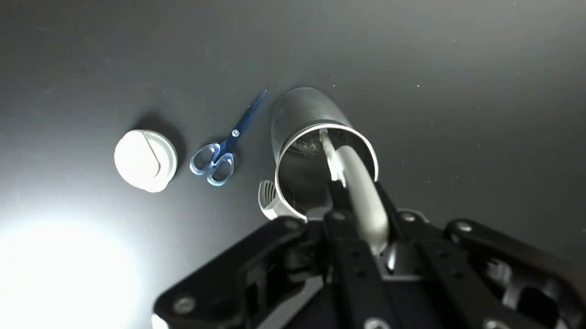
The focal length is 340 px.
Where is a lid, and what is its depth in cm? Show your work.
Position in the image: (145, 154)
Endpoints: (119, 141), (172, 177)
Span in the image = sqrt((172 - 119)^2 + (177 - 141)^2) = 64 px
Actual span ≈ 8.7 cm
Distance = focal length * actual span / span in the image = 340 * 8.7 / 64 = 46.2 cm
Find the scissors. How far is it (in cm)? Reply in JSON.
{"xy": [206, 165], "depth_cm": 50.3}
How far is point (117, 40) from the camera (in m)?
0.44
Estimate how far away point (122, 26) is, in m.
0.44
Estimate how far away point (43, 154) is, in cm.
48.7
